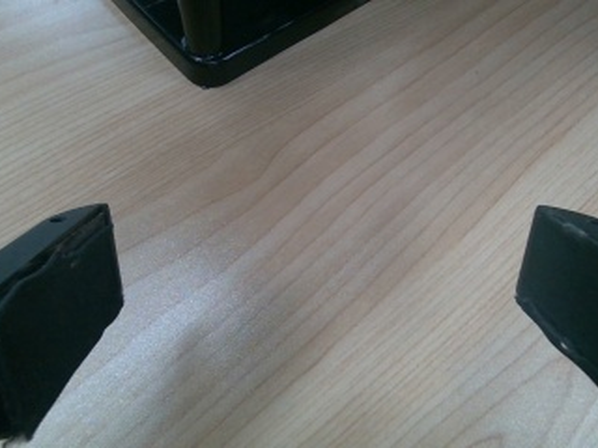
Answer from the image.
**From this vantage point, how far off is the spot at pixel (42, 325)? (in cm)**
6.5 centimeters

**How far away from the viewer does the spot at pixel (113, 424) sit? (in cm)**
12.2 centimeters

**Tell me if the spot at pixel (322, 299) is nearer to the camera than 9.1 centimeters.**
No

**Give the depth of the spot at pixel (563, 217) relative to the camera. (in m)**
0.069 meters

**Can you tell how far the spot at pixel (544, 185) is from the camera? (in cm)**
17.2 centimeters

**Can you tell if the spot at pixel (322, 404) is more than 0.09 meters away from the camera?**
Yes

